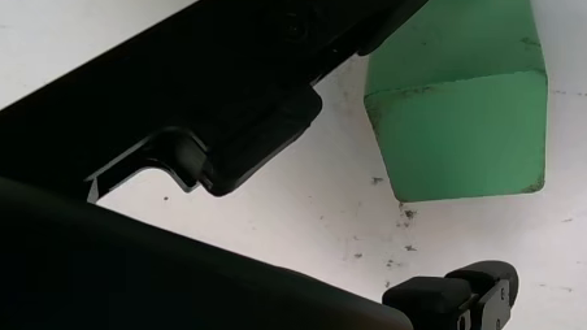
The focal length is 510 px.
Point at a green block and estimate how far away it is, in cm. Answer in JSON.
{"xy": [462, 91], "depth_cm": 12.8}
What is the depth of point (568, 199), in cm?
22.9
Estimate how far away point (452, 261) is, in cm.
27.7
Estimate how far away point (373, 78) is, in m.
0.135
